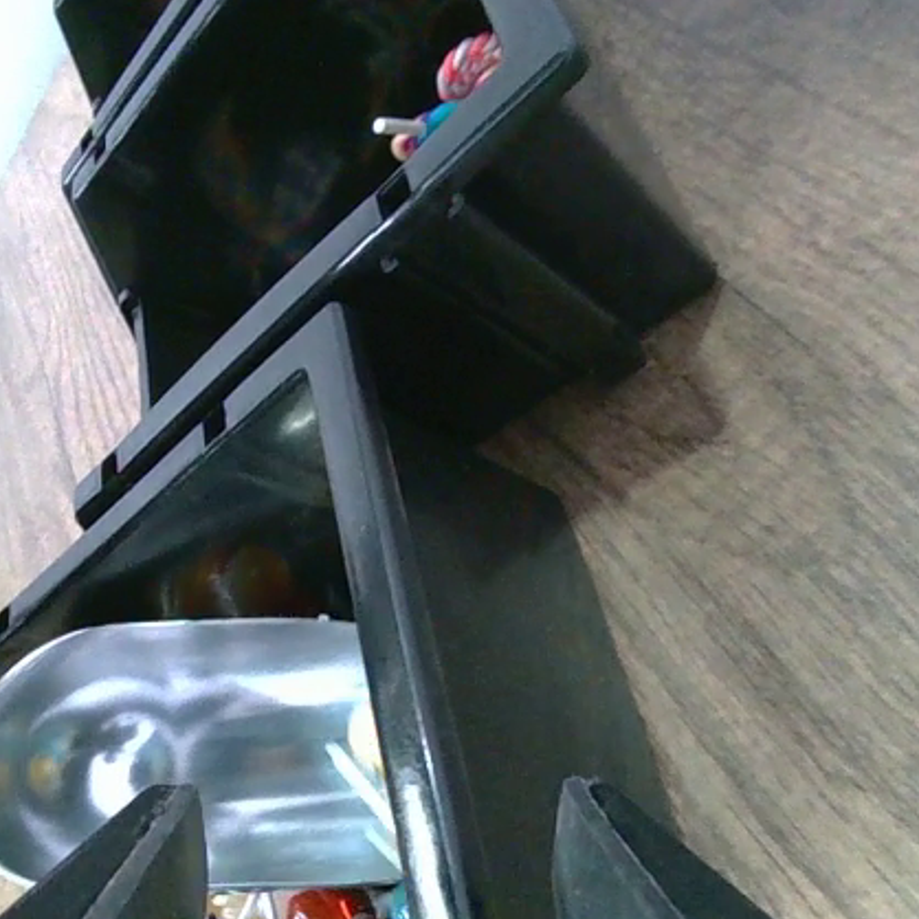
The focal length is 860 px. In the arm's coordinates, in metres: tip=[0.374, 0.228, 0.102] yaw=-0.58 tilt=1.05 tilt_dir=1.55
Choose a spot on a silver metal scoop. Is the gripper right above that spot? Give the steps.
Silver metal scoop: pixel (225, 706)
Where the gripper would land: (418, 837)
Offset right in the picture ≈ -0.085 m
Offset up in the picture ≈ 0.031 m
Picture right, in the arm's axes = (cos(yaw), sin(yaw)) = (cos(-0.58), sin(-0.58)) = (0.836, -0.548)
Picture up, in the arm's axes = (-sin(yaw), cos(yaw)) = (0.548, 0.836)
Move = offset right · picture right + offset up · picture up = -0.085 · (0.836, -0.548) + 0.031 · (0.548, 0.836) = (-0.054, 0.072) m
New position = tip + move = (0.374, 0.228) + (-0.054, 0.072) = (0.320, 0.300) m
Length of the move = √((-0.054)² + 0.072²) = 0.090 m
Lined up (within 0.02 m)? 0.090 ≥ 0.02, so no
